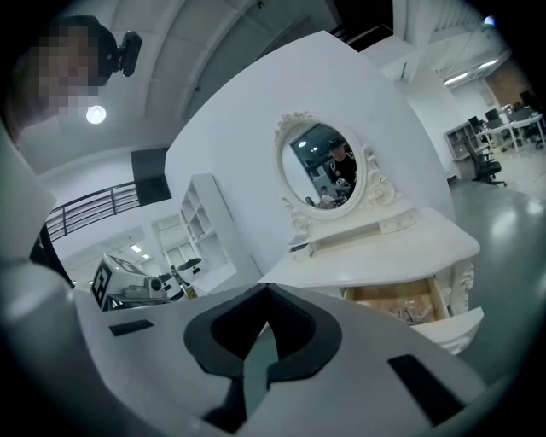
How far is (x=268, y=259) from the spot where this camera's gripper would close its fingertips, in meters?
1.178

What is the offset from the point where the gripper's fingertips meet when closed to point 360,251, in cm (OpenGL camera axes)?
(41.9, -9.4, -40.3)

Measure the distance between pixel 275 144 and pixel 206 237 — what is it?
4.470 ft

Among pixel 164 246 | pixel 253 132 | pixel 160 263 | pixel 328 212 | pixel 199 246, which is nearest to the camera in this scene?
pixel 328 212

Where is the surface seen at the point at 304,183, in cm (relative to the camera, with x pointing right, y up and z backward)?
(22.9, 23.7, -81.2)

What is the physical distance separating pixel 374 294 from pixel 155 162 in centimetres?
554.7

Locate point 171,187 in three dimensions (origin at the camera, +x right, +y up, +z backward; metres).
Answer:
(-2.389, 0.769, -2.617)

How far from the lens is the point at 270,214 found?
41.17 inches

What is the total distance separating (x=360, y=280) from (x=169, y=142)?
5.529 metres

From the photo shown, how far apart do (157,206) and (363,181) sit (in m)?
3.739

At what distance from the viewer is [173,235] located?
3.268 meters

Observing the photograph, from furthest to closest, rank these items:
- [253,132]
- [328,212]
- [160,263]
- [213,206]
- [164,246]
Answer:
[164,246] > [160,263] > [213,206] > [253,132] > [328,212]

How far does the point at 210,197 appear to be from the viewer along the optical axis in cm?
131.1

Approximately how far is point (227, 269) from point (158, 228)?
3027mm

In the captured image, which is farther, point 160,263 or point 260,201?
point 160,263

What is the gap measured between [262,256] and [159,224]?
3.237m

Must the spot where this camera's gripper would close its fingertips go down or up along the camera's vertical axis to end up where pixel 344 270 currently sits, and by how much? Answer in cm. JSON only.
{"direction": "down", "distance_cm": 15.4}

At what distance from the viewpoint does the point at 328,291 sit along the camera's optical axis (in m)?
0.457

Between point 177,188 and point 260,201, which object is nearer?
point 260,201

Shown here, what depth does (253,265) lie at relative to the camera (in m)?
1.382

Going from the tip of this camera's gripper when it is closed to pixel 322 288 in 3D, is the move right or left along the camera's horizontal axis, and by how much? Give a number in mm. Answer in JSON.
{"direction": "right", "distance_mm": 218}

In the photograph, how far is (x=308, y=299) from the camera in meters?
0.083

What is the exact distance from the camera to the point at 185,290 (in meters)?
1.818

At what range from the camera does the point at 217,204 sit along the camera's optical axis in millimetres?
1339

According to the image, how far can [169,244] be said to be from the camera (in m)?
3.113

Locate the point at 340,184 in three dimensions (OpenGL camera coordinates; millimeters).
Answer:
(413, 201, -684)

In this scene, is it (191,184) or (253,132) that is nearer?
(253,132)
